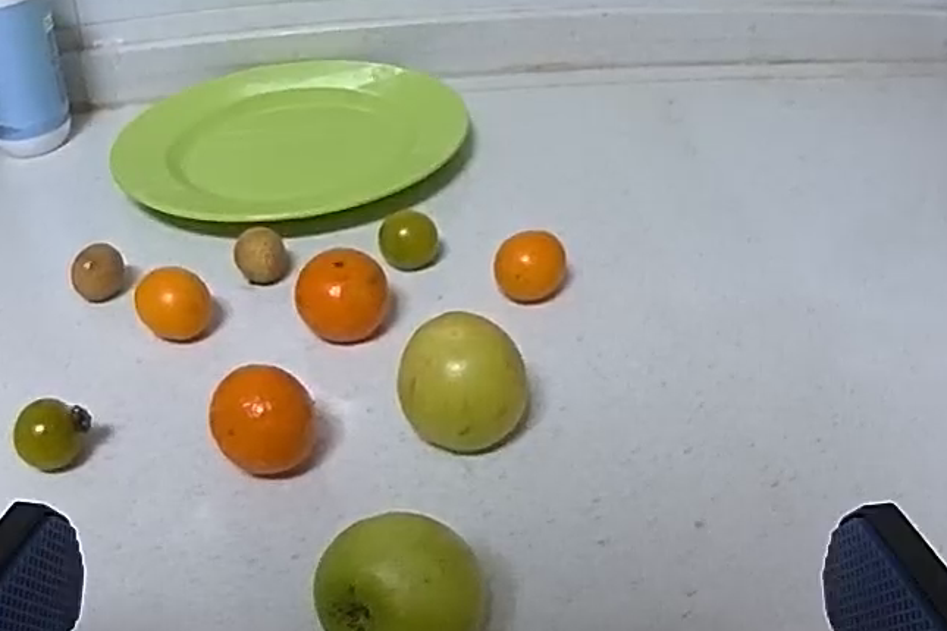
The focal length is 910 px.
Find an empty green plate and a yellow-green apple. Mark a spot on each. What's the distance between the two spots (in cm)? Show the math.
Empty green plate: at (287, 144), depth: about 56.3 cm
Yellow-green apple: at (461, 380), depth: about 32.0 cm
Difference in the image plane: about 15.3 cm
Depth difference = 56.3 - 32.0 = 24.3 cm
Distance = sqrt(difference in the image plane^2 + depth difference^2) = sqrt(15.3^2 + 24.3^2) = 28.7 cm
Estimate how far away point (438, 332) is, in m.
0.33
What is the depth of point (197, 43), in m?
0.63
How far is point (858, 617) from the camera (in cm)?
9.7
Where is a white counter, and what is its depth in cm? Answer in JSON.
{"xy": [733, 347], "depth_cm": 38.8}
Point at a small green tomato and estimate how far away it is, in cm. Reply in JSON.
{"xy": [50, 436], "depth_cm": 32.1}
